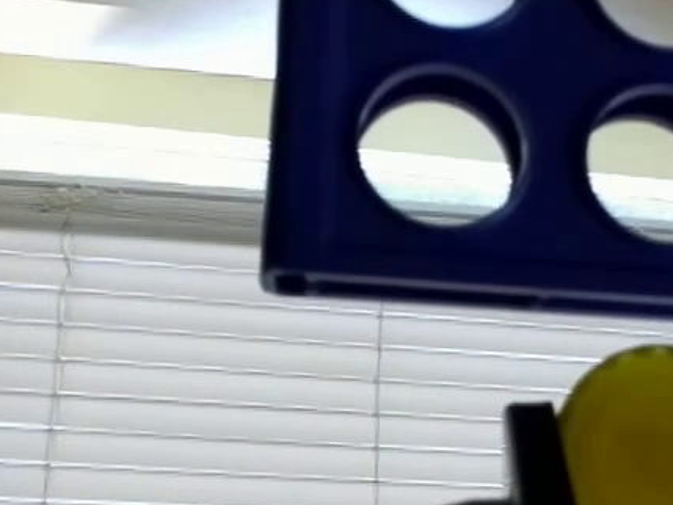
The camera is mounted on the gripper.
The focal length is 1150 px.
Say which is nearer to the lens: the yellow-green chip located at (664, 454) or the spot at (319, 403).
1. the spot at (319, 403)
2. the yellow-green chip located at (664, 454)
2
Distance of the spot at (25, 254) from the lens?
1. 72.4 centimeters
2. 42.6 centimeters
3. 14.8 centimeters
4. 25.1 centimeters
1
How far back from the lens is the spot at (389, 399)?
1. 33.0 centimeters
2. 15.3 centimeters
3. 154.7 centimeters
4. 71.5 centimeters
4
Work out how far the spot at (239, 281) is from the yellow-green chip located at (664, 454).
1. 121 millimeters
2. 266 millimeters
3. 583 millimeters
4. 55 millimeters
3
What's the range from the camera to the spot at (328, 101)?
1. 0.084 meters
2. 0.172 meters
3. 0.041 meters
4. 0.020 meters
2
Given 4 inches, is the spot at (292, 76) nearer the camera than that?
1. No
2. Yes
1
